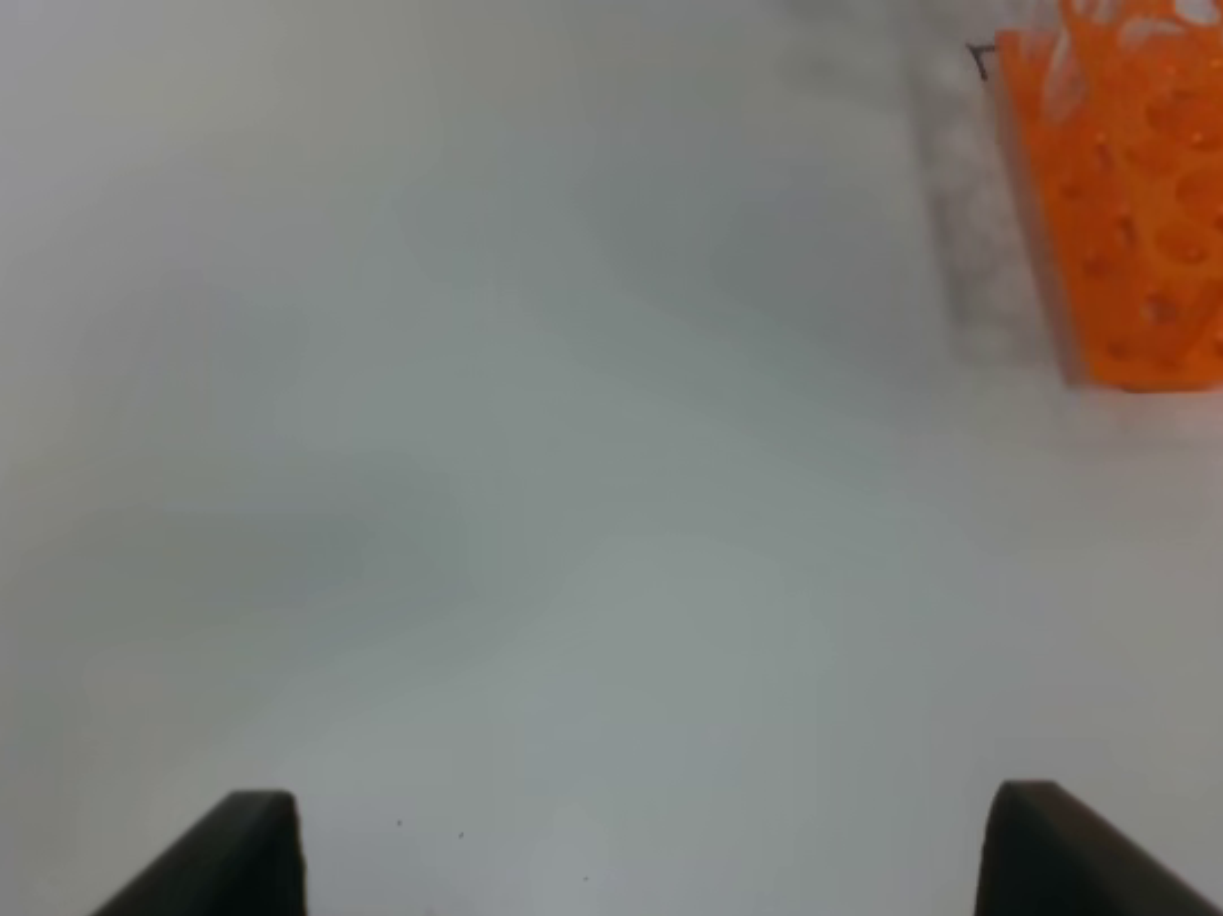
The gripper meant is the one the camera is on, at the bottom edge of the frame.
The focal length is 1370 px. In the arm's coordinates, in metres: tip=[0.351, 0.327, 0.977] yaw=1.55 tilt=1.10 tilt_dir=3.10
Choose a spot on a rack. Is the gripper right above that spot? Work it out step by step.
Rack: pixel (1185, 204)
Spot straight below the gripper: below the picture
Offset right in the picture ≈ 0.181 m
Offset up in the picture ≈ 0.296 m
Picture right, in the arm's axes = (cos(yaw), sin(yaw)) = (cos(1.55), sin(1.55)) = (0.021, 1.000)
Picture up, in the arm's axes = (-sin(yaw), cos(yaw)) = (-1.000, 0.021)
Move = offset right * picture right + offset up * picture up = 0.181 * (0.021, 1.000) + 0.296 * (-1.000, 0.021) = (-0.292, 0.187) m
Target = tip + move = (0.351, 0.327) + (-0.292, 0.187) = (0.059, 0.514) m
Distance to move = sqrt((-0.292)^2 + 0.187^2) = 0.347 m
Lined up (within 0.02 m)? 0.347 >= 0.02, so no
